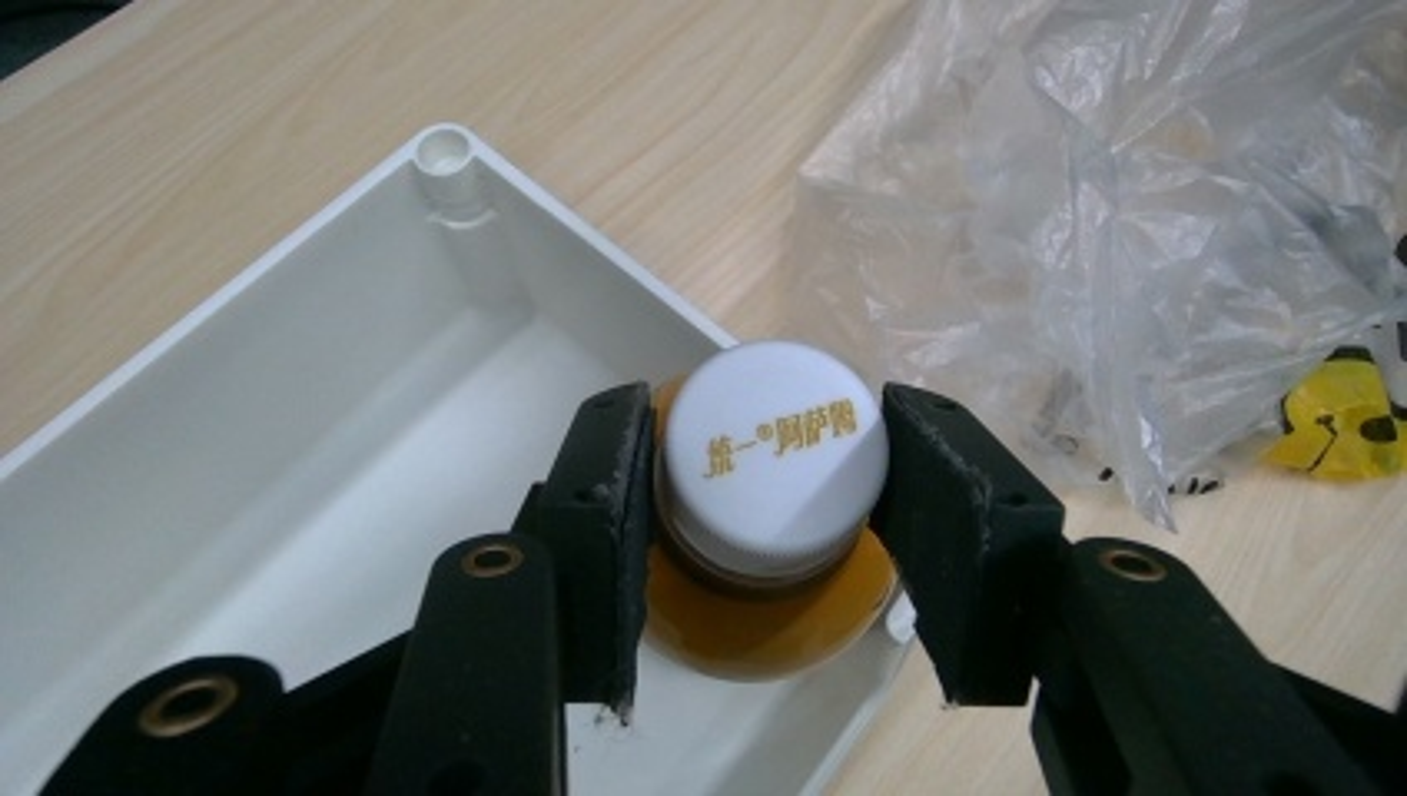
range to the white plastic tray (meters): 0.255
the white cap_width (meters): 0.028
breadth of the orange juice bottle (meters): 0.025
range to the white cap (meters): 0.087
